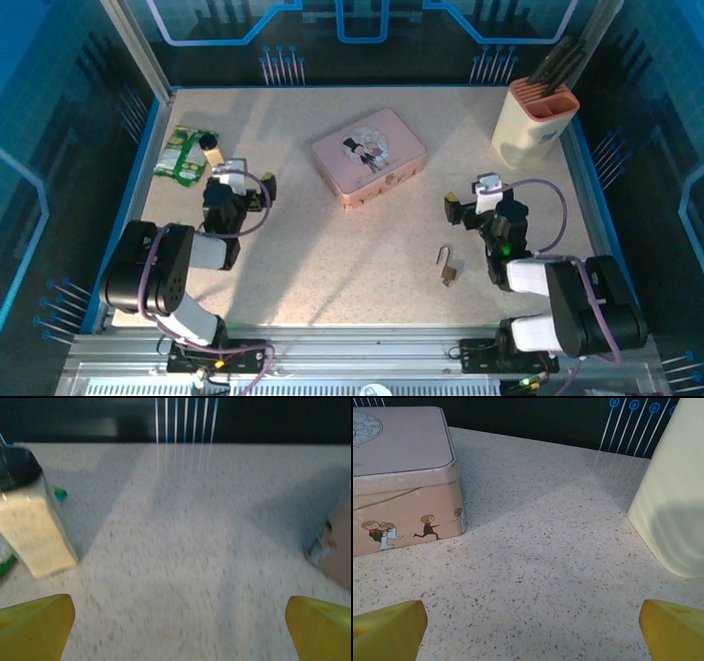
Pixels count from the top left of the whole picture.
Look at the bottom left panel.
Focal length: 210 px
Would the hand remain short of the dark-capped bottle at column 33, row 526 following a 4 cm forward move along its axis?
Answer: Yes.
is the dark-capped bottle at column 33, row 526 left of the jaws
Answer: Yes.
